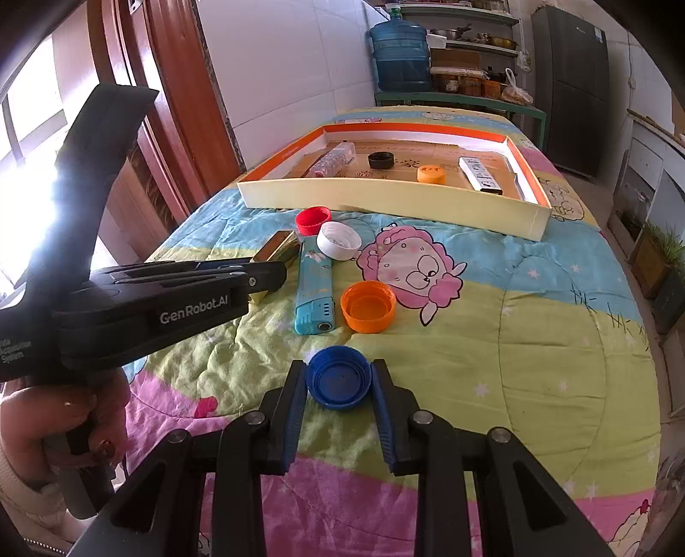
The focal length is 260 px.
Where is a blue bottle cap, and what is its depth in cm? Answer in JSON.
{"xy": [338, 381], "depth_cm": 12.1}
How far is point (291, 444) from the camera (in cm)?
7.6
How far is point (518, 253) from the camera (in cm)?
16.5
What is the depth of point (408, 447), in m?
0.069
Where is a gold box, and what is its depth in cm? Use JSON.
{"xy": [276, 249], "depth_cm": 18.3}
